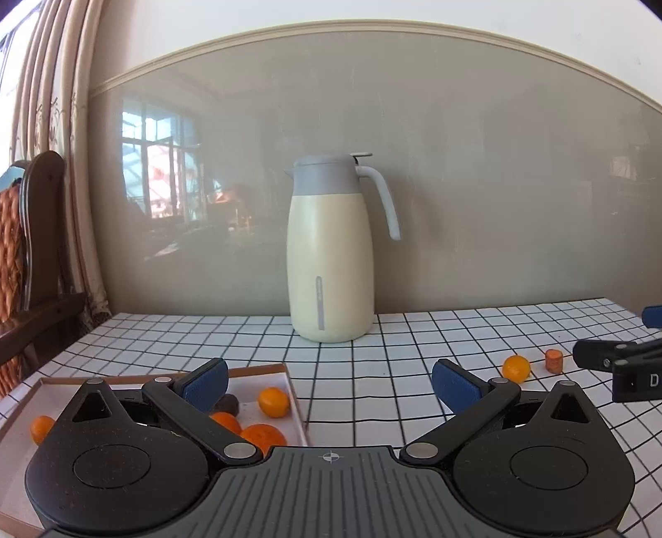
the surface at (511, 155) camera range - 0.501 metres.
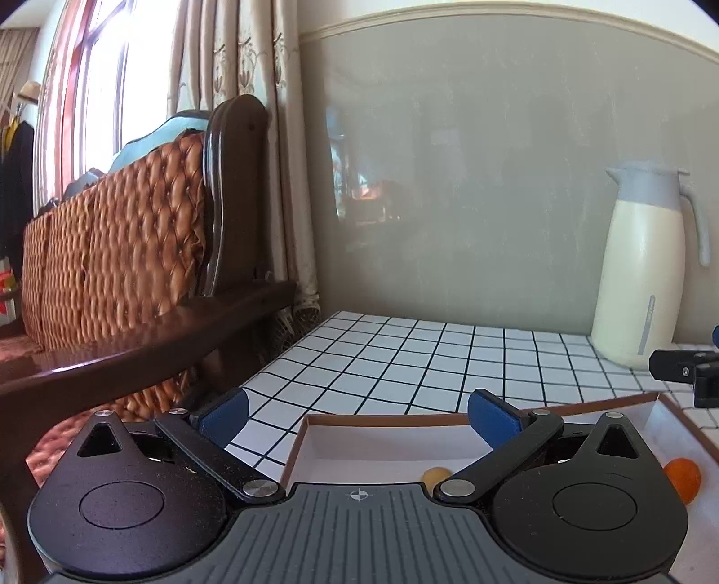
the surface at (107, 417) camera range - 0.075 metres.
